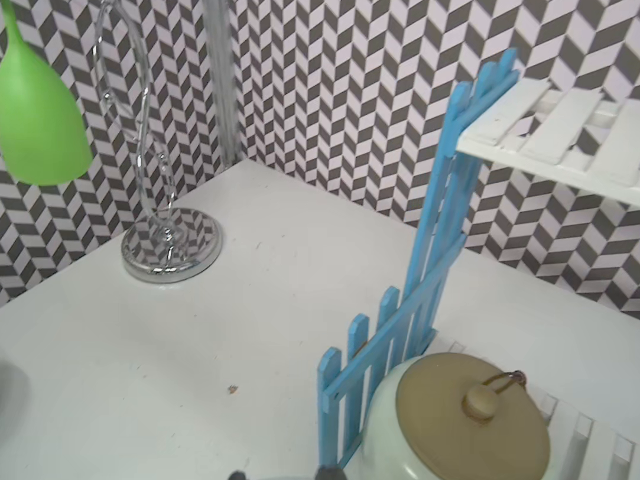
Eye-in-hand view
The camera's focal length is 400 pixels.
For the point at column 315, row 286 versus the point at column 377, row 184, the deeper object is the point at column 377, row 184.
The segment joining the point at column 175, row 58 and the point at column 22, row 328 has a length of 47.5 centimeters.
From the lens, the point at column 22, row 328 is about 44.0 centimeters away.
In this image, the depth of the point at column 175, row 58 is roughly 67.0 centimeters.
